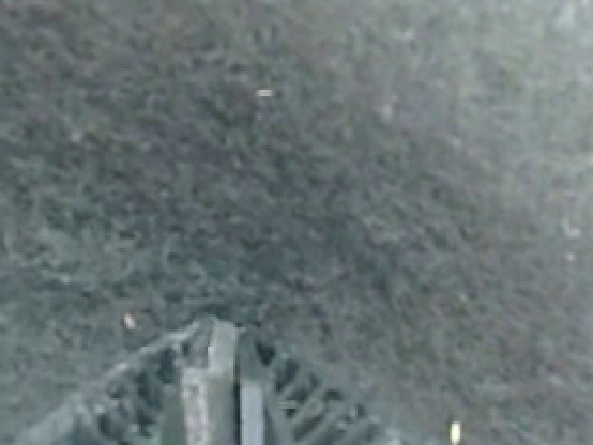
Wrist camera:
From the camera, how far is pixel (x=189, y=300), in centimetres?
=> 13.1 cm.
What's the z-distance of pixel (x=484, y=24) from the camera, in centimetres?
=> 12.0 cm.
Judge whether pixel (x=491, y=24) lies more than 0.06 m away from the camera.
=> Yes.
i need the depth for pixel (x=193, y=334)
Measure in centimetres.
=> 12.6 cm.
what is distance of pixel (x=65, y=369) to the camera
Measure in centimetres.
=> 12.9 cm.
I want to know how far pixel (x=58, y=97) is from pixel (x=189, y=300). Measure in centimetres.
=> 3.2 cm.
